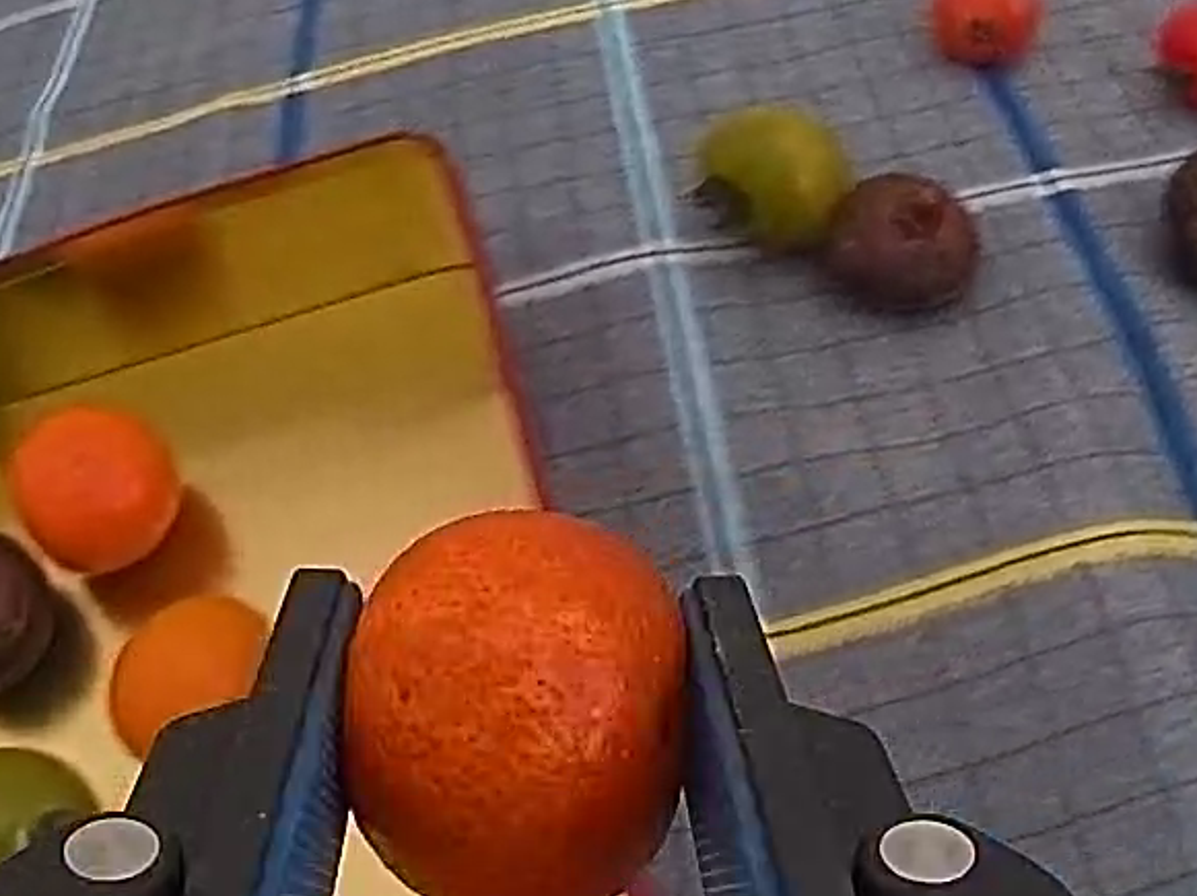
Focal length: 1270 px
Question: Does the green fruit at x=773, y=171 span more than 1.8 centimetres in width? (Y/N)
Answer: Y.

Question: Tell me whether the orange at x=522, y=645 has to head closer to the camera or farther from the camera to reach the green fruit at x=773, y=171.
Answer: farther

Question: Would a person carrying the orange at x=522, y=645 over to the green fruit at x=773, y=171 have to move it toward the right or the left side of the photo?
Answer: right

